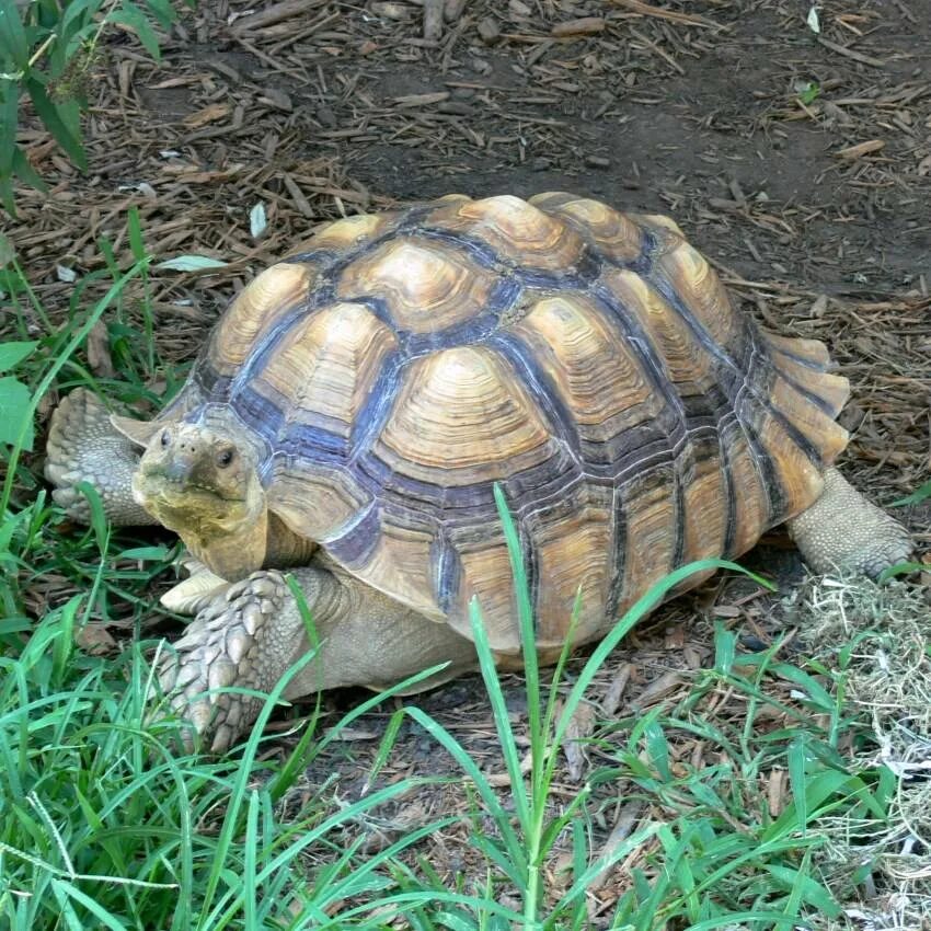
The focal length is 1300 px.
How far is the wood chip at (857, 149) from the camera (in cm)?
578.1
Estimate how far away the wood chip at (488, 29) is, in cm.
622.3
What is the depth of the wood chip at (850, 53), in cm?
637.1
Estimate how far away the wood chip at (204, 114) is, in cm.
552.3
